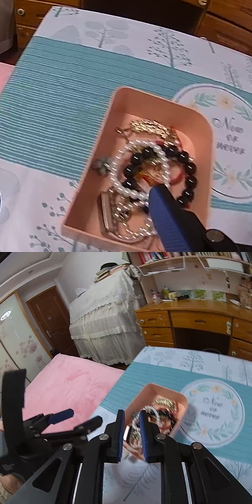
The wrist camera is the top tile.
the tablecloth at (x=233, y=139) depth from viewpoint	34.8 centimetres.
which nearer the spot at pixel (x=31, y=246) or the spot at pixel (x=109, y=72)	The spot at pixel (x=31, y=246).
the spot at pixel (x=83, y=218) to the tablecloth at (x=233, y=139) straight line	24.7 centimetres.
